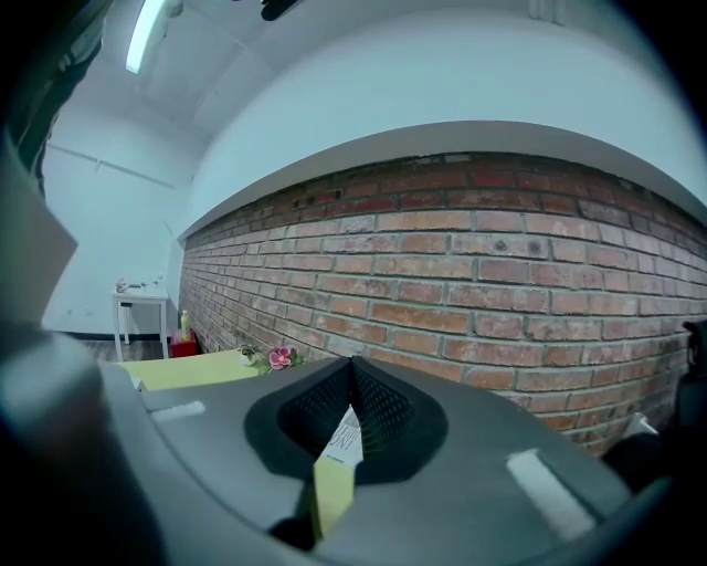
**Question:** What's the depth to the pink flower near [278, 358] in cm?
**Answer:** About 39.4cm from the camera.

